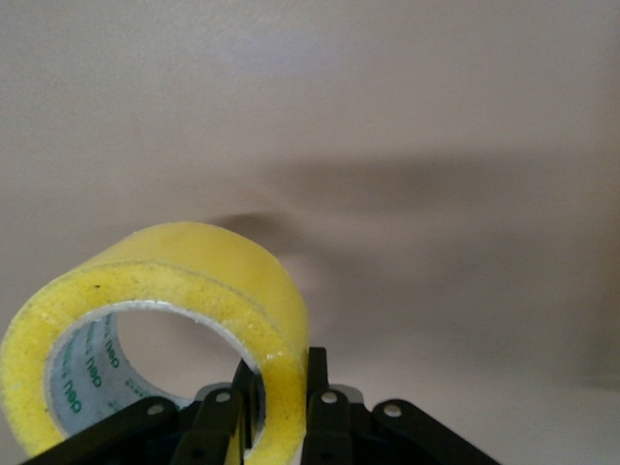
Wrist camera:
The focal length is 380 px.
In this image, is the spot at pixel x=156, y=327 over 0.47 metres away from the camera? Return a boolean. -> False
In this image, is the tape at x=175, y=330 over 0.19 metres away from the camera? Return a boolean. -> True
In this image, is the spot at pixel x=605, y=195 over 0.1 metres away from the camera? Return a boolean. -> True
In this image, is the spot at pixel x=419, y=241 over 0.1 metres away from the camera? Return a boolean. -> True
